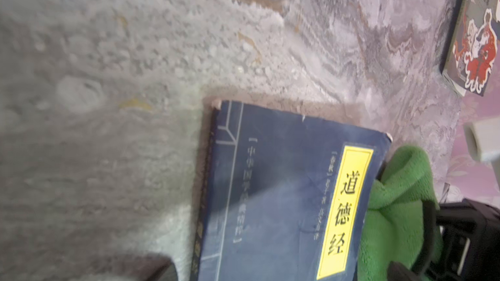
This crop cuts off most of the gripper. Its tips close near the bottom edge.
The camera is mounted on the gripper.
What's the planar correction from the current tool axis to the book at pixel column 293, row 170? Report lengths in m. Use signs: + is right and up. 0.007, 0.023
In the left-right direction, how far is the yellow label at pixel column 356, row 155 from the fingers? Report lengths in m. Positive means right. 0.053
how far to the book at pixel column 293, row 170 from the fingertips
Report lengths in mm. 49
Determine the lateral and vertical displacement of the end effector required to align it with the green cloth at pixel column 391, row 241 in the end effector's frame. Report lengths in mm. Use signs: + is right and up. 93, -60
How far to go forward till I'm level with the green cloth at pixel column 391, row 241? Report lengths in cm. 7.1
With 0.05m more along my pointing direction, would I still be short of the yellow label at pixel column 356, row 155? Yes.
